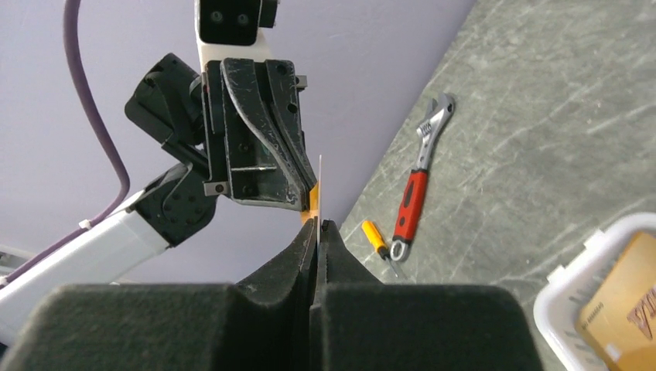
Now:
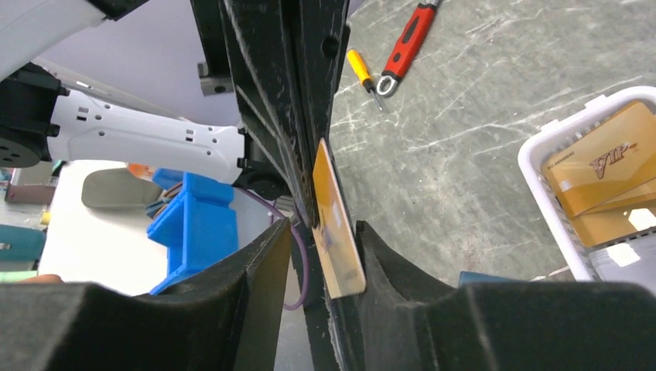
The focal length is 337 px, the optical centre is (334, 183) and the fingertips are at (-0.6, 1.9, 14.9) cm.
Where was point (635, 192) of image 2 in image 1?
out of view
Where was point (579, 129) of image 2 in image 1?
[594, 272]
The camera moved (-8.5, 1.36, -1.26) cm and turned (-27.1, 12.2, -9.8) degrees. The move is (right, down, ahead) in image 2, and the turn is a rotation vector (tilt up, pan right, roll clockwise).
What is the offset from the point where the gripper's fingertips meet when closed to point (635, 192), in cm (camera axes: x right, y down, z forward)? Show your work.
In image 1: out of view, so can't triangulate
Depth ≈ 24.3 cm
Right of the camera ≈ 22.1 cm
Down from the camera ≈ 0.6 cm
From the fingertips = (right, down, depth) - fingertips = (22.1, 0.6, 24.3) - (-0.6, 1.9, 14.9) = (22.7, -1.3, 9.4) cm
Between the fingers? no
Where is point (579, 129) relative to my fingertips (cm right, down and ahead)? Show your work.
In image 1: (594, 272)
Lens distortion: small
Corrected for the turn = (594, 272) rotated by (27.1, -12.2, 9.8) degrees = (485, 140)
Parallax in x = 485 - 579 = -94 px
Pixels from centre = 485 - 334 = 151 px
Depth = (focal length · move right - pixels from centre · move ahead) / parallax = (337 · (-8.5) - 151 · (-1.26)) / (-94) = (-2864.5 - (-190.26)) / (-94) = -2674.24 / (-94) = 28.4 cm
Right of the camera ≈ 20.9 cm
Down from the camera ≈ -4.7 cm
From the fingertips = (right, down, depth) - fingertips = (20.9, -4.7, 28.4) - (-0.6, 1.9, 14.9) = (21.5, -6.6, 13.5) cm
Between the fingers? no
